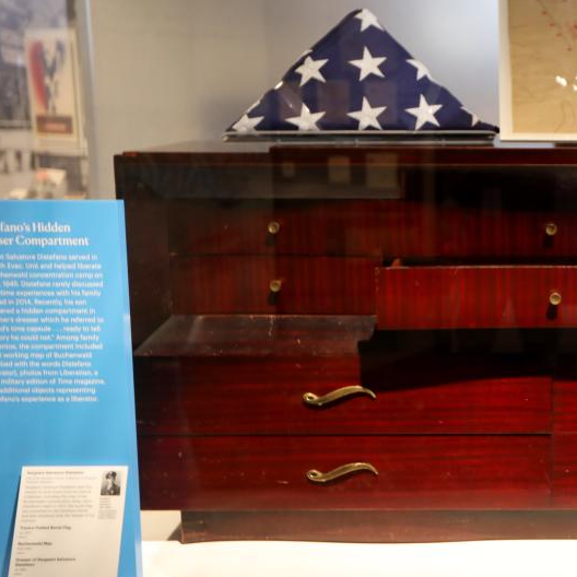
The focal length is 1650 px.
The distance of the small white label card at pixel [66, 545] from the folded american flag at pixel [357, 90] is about 3.3 feet.
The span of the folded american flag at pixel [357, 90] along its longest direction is 1.6 feet.
